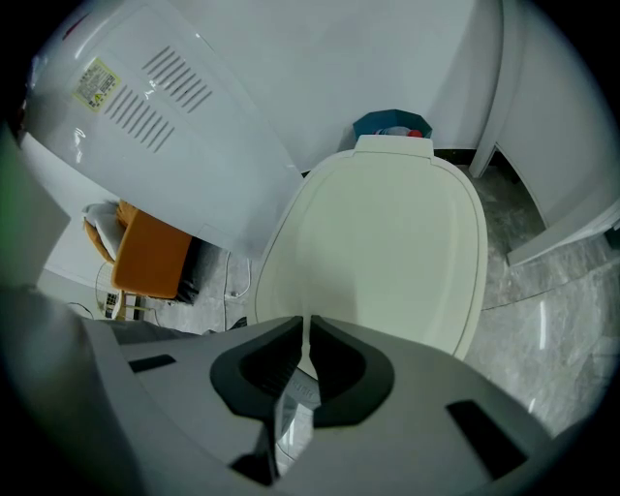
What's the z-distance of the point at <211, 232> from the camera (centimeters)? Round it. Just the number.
29

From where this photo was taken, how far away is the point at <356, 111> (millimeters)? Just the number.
355

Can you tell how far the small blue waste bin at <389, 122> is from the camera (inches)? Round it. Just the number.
14

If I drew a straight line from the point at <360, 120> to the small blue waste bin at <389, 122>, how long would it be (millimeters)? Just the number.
97

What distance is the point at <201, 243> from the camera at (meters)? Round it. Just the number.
0.93

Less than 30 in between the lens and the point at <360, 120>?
yes

